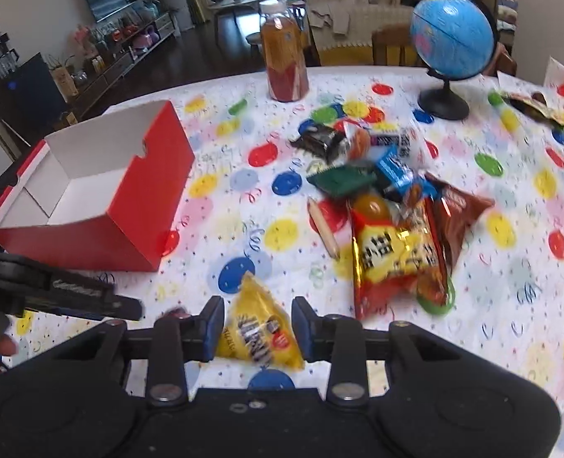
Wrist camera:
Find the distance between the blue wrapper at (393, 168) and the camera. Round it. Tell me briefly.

The blue wrapper at (393, 168) lies at roughly 33 centimetres from the camera.

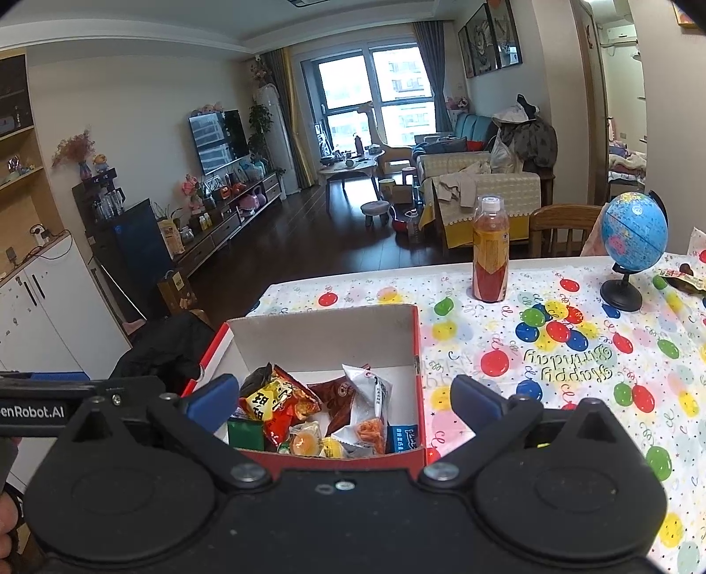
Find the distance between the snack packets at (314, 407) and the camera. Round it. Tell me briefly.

The snack packets at (314, 407) lies at roughly 40 centimetres from the camera.

